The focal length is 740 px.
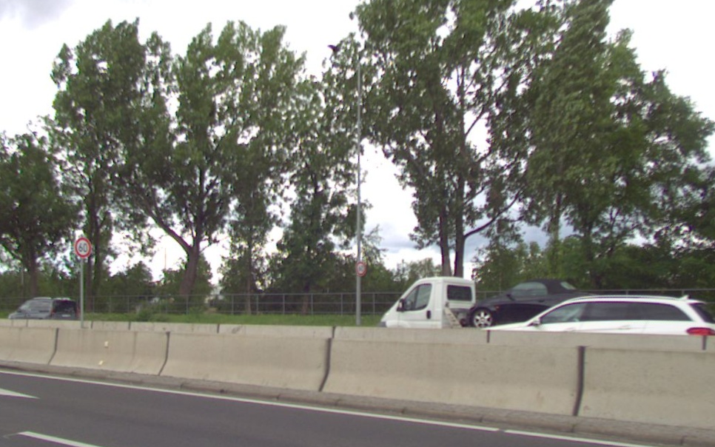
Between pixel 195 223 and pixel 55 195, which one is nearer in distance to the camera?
pixel 55 195

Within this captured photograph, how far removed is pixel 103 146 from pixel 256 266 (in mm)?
12051

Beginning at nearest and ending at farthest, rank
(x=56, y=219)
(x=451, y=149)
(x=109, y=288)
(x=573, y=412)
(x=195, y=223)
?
(x=573, y=412) < (x=451, y=149) < (x=56, y=219) < (x=195, y=223) < (x=109, y=288)

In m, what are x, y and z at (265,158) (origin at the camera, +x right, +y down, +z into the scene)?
(-5.84, -3.96, 46.49)

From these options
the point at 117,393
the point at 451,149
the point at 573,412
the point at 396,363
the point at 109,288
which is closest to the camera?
the point at 573,412

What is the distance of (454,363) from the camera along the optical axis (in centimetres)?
914

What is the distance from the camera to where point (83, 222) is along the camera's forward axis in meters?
53.2

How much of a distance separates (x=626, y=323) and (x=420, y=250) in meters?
23.3

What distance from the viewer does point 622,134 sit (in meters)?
30.7

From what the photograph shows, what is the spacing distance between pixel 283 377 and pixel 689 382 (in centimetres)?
533

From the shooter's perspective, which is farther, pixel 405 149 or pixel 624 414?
pixel 405 149

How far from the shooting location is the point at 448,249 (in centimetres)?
3671

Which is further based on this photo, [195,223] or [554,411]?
[195,223]

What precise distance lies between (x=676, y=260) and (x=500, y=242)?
29.9 ft

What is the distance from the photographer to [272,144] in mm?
44585

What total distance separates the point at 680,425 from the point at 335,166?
31.6 metres

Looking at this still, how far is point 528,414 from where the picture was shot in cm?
824

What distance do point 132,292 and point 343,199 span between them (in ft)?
84.6

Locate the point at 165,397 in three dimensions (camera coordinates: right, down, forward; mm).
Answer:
(-2780, 2432, 10309)

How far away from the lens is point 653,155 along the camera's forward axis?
31.4m

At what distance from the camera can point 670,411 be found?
762 cm

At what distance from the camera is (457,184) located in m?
36.2

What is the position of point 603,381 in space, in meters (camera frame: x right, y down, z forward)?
(2.62, 1.66, 8.12)
